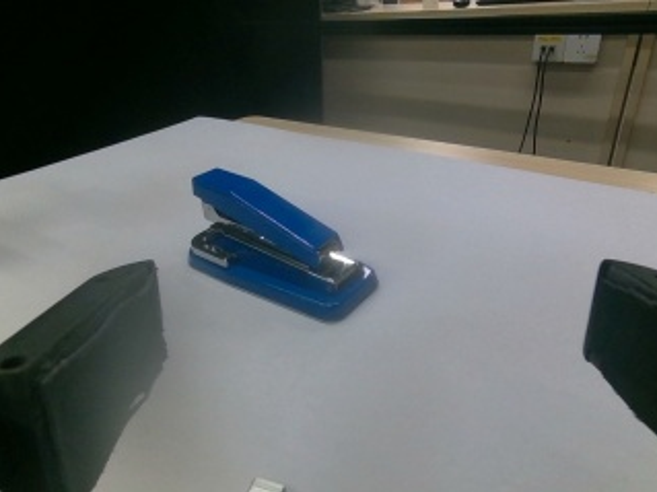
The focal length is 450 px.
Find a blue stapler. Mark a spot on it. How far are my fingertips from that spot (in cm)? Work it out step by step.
Where the fingertips would meet: at (368, 272), depth ≈ 11.2 cm
Blue stapler: at (268, 250), depth ≈ 28.0 cm
Ahead = object depth − fingertip depth = 28.0 − 11.2 = 16.8 cm
Right of the fingertips ≈ -4.9 cm
Down from the fingertips ≈ -0.4 cm
Total distance = √(ahead² + right² + down²) = √(16.8² + (-4.9)² + (-0.4)²) = 17.5 cm
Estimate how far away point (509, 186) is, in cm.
38.8
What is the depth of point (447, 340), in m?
0.231
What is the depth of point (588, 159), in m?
1.397
